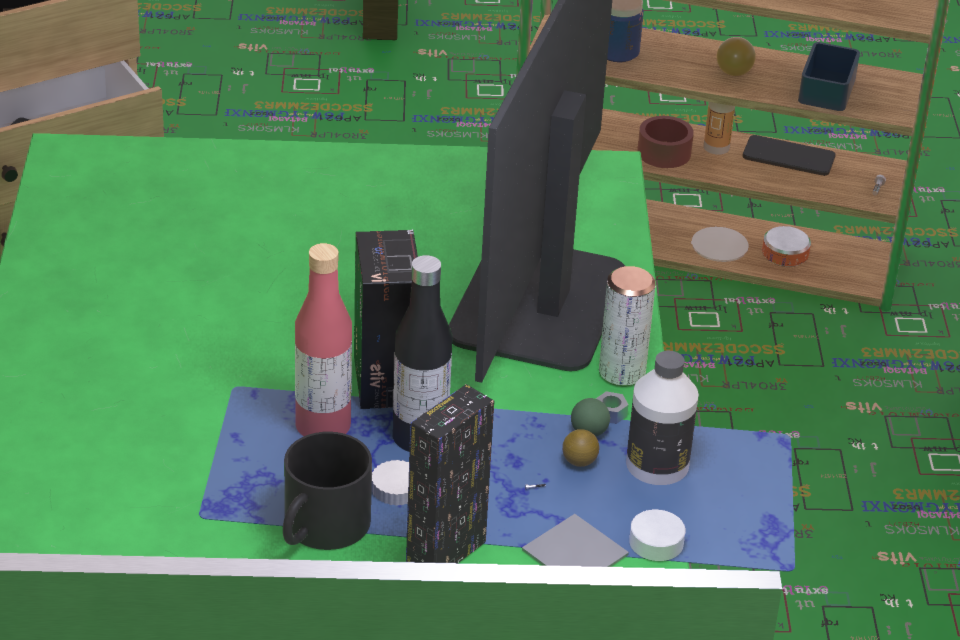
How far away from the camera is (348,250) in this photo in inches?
110.27

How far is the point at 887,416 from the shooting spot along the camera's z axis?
3.908m

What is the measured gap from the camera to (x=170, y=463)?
2.484 m

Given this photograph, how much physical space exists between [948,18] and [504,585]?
3346 millimetres

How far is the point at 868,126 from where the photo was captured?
393.8cm

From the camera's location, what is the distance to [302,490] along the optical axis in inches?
92.44

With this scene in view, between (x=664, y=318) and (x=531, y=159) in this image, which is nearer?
(x=531, y=159)

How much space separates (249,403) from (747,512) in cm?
55.6

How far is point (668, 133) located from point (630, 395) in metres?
1.626

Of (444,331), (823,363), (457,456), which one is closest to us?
(457,456)

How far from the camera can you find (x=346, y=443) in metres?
2.409

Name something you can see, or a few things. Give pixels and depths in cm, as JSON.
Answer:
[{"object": "box", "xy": [380, 309], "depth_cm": 248.5}, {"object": "monitor", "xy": [542, 205], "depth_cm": 260.6}]

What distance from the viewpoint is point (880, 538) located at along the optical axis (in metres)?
3.670

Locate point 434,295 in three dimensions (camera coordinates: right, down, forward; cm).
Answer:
(-4.7, -2.5, 240.5)

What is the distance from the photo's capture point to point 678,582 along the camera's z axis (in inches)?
74.26

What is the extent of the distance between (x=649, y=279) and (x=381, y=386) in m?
0.315

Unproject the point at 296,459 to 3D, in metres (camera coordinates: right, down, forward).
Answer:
(-0.189, 0.143, 2.405)

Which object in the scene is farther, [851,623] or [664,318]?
[664,318]
